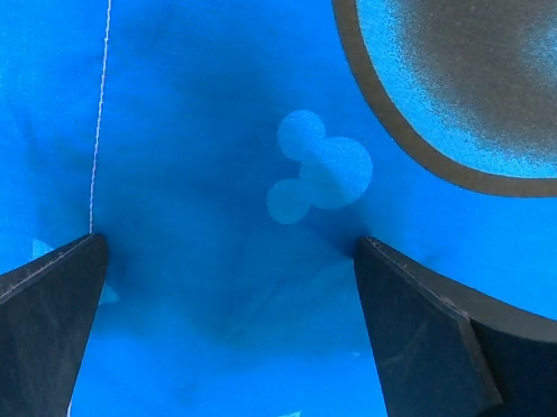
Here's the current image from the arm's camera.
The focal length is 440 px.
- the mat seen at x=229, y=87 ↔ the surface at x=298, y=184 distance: 0.04 meters
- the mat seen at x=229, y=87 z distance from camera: 0.13 meters
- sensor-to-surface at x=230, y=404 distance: 0.17 meters
